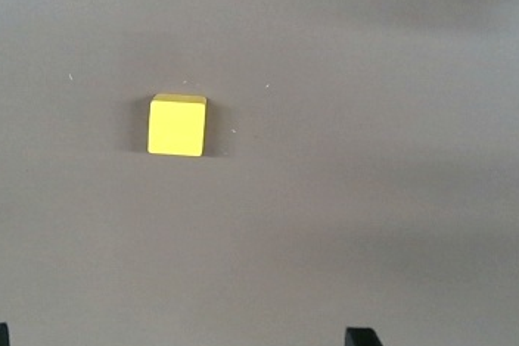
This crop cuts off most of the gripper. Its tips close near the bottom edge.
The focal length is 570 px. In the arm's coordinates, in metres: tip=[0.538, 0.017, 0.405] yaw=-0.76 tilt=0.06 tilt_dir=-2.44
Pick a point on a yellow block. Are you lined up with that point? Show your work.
Yellow block: pixel (176, 121)
Where the gripper would land: (208, 121)
Error right in the image ≈ -0.027 m
Error up in the image ≈ 0.008 m
Image right, in the arm's axes = (cos(yaw), sin(yaw)) = (cos(-0.76), sin(-0.76)) = (0.725, -0.689)
Image up, in the arm's axes = (-sin(yaw), cos(yaw)) = (0.689, 0.725)
Move = error right · image right + error up · image up = -0.027 · (0.725, -0.689) + 0.008 · (0.689, 0.725) = (-0.014, 0.024) m
New position = tip + move = (0.538, 0.017) + (-0.014, 0.024) = (0.524, 0.041) m
Distance to move = √((-0.014)² + 0.024²) = 0.028 m
Lined up (within 0.02 m)? 0.028 ≥ 0.02, so no
